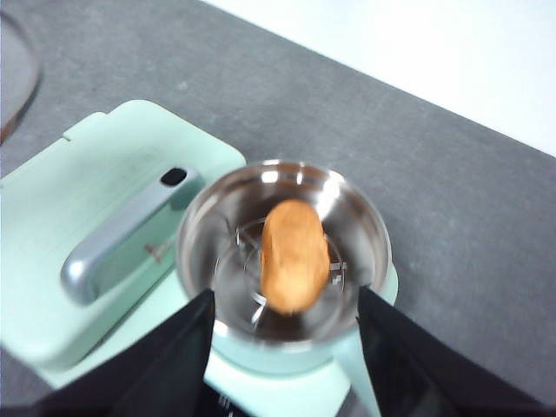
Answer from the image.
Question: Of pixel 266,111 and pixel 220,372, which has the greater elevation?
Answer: pixel 220,372

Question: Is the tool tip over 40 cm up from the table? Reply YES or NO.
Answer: NO

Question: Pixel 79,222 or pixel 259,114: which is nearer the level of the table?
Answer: pixel 259,114

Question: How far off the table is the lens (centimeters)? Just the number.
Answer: 38.6

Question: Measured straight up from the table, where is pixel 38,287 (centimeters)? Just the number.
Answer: 8.9

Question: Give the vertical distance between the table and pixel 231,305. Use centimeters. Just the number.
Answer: 8.9

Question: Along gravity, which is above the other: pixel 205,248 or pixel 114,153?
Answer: pixel 205,248

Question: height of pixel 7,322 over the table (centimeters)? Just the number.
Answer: 8.7

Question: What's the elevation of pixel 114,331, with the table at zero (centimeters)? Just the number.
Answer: 5.6

